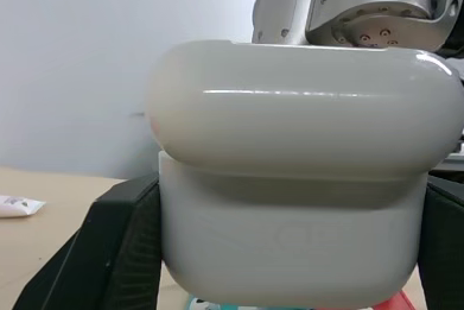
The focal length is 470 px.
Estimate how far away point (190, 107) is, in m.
0.075
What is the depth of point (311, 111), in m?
0.073
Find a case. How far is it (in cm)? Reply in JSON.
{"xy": [293, 171], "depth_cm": 7.8}
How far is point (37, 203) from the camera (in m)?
0.531
